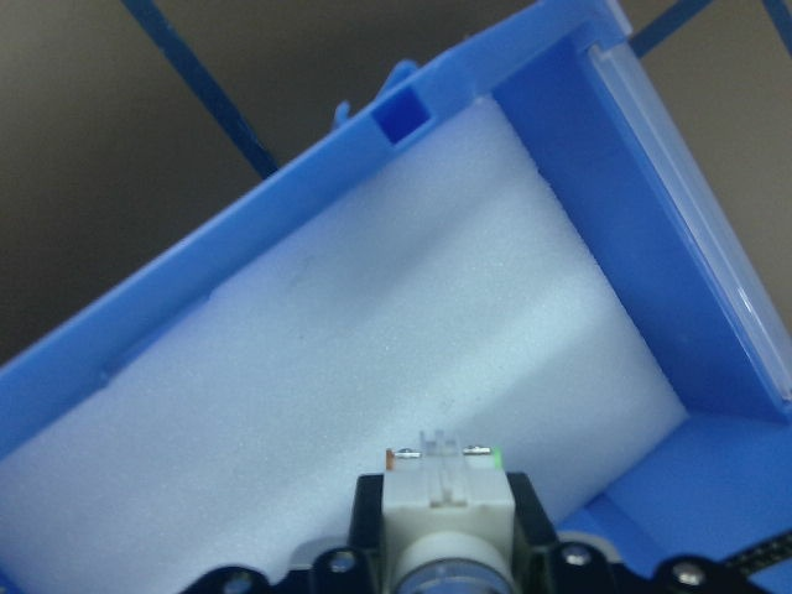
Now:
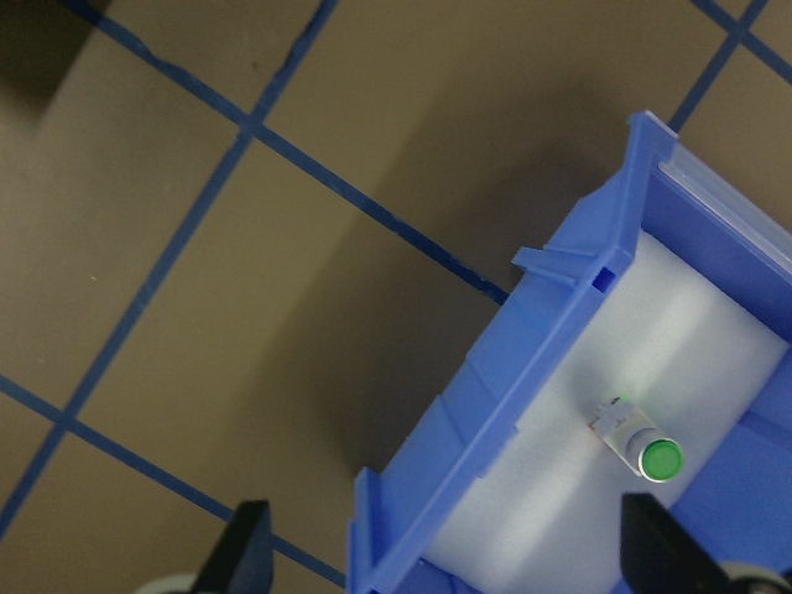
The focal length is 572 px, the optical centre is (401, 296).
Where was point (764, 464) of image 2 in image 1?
hidden
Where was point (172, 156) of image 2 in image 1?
out of view
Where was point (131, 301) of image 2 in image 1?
out of view
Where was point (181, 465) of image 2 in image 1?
out of view
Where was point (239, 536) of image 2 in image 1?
on the gripper
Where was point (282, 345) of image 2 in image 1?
out of view
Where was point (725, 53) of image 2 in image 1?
out of view
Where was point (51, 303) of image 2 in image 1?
out of view
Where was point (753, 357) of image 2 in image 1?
[634, 416]
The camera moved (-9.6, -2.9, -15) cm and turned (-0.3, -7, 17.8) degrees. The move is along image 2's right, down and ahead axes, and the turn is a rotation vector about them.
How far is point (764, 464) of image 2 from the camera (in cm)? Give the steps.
Same point in image 1: hidden, so can't triangulate
Depth by eye ≈ 38.9 cm
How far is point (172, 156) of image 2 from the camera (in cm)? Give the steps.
Same point in image 1: out of view, so can't triangulate
Depth by eye ≈ 37.4 cm
